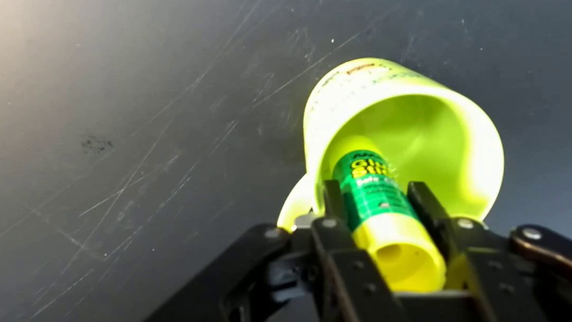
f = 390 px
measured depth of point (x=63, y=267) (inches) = 11.8
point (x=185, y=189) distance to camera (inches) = 10.9
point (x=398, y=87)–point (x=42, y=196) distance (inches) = 9.9
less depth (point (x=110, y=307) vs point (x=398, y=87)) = point (x=398, y=87)
